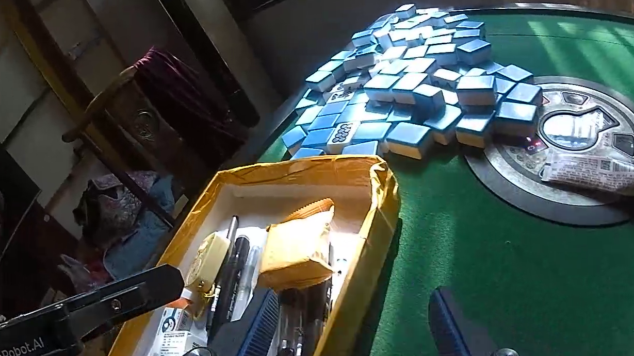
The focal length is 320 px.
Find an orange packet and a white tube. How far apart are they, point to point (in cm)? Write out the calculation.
Orange packet: pixel (299, 250), depth ≈ 22.7 cm
White tube: pixel (596, 175), depth ≈ 20.2 cm
Offset across the image ≈ 24.6 cm
Depth offset = 22.7 − 20.2 = 2.5 cm
Total distance = √(offset across the image² + depth offset²) = √(24.6² + 2.5²) = 24.7 cm
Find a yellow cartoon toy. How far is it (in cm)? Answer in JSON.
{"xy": [209, 260], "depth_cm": 28.1}
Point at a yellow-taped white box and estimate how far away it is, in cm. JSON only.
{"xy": [374, 226], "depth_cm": 21.8}
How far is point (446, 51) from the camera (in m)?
0.369
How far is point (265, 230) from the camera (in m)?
0.319
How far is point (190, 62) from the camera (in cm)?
148.9
